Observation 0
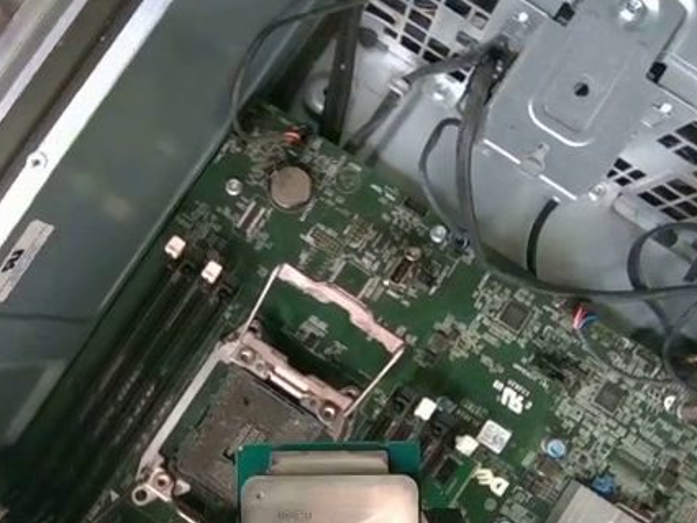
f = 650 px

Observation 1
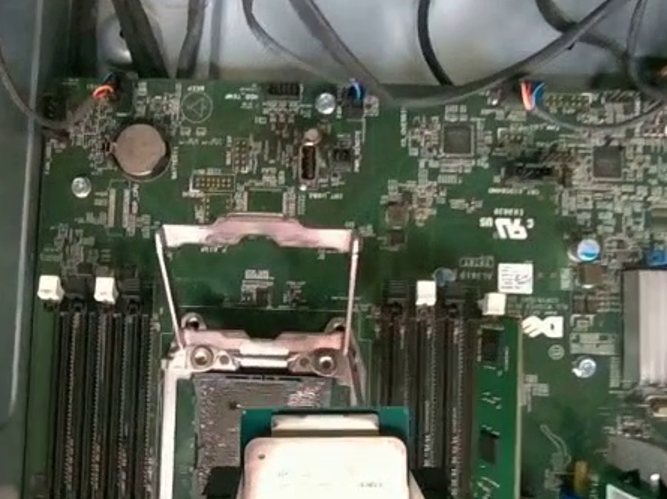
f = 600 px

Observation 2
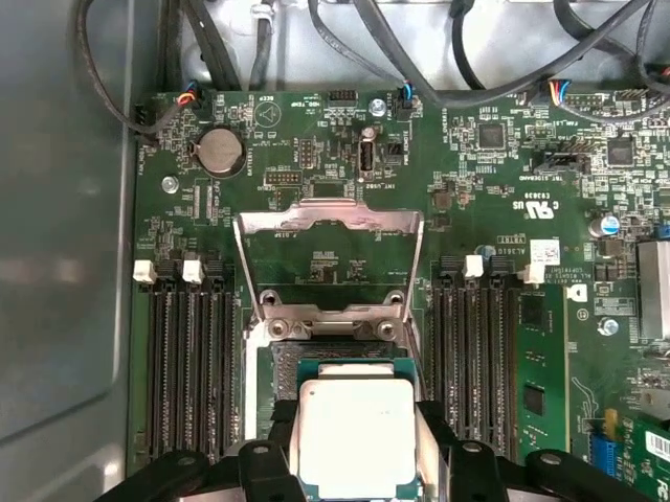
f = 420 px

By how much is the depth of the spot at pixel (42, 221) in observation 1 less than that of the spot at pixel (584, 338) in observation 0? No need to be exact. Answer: 9 cm
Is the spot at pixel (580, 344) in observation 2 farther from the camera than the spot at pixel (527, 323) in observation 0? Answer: No
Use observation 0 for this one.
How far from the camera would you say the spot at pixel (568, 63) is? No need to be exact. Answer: 24 cm
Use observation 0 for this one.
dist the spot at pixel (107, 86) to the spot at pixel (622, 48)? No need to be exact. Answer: 18 cm
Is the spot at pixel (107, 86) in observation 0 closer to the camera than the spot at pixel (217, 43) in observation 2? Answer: Yes
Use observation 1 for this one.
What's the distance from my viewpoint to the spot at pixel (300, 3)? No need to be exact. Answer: 18 cm
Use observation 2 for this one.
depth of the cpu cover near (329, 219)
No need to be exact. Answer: 19 cm
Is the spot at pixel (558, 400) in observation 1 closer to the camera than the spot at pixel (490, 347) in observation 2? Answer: No
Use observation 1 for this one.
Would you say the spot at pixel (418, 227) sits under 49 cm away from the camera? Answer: Yes
